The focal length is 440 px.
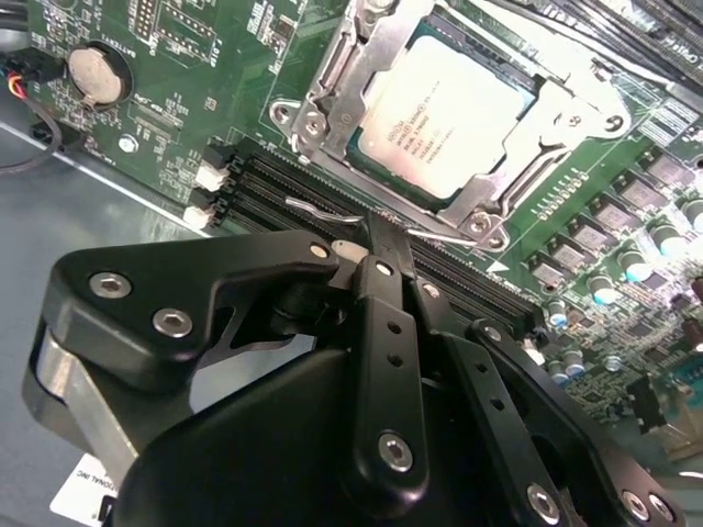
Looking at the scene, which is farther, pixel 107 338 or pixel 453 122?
pixel 453 122

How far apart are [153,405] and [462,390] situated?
0.058m

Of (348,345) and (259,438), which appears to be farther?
(348,345)

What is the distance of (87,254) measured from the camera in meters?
0.075

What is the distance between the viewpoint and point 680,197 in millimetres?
146

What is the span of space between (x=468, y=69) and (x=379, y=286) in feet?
0.234

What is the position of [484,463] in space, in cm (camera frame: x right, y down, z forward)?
(2.3, 3.5, 7.3)

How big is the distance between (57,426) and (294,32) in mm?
126

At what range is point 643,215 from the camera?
15.2cm

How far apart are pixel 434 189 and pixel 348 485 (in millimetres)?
114

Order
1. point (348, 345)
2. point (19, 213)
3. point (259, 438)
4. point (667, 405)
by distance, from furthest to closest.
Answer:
point (667, 405), point (19, 213), point (348, 345), point (259, 438)

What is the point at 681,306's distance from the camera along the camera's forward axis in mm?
171

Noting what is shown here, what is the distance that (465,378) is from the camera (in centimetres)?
9.0

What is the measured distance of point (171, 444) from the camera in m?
0.058

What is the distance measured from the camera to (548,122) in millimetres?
135

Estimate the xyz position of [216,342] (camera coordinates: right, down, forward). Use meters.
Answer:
(-0.029, 0.018, 0.095)

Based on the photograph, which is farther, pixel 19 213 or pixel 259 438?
pixel 19 213

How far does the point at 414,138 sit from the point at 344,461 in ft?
0.360

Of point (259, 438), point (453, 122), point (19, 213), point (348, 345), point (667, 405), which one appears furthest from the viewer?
point (667, 405)

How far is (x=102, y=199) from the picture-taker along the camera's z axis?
179 mm

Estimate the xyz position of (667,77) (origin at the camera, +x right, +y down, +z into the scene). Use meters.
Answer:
(0.092, -0.053, 0.125)

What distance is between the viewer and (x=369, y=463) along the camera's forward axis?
0.061m

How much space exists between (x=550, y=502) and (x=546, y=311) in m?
0.129
